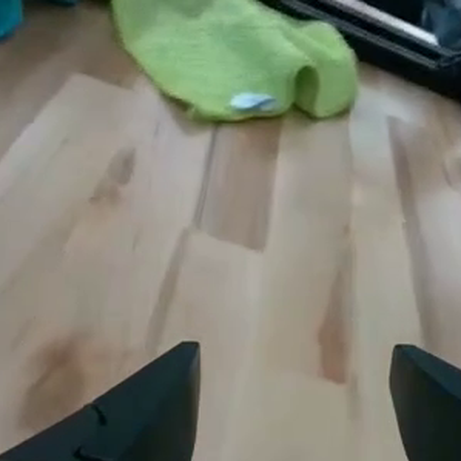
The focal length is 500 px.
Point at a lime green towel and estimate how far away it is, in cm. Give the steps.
Location: (241, 60)
Edge pixels: (136, 60), (353, 60)
Apparent size = 353 - 136 = 217 px
Actual size ≈ 15.7 cm
Distance = focal length × actual size / apparent size = 500 × 15.7 / 217 = 36.2 cm
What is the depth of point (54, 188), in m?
0.234
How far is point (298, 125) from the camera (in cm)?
35.7
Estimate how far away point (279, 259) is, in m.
0.257
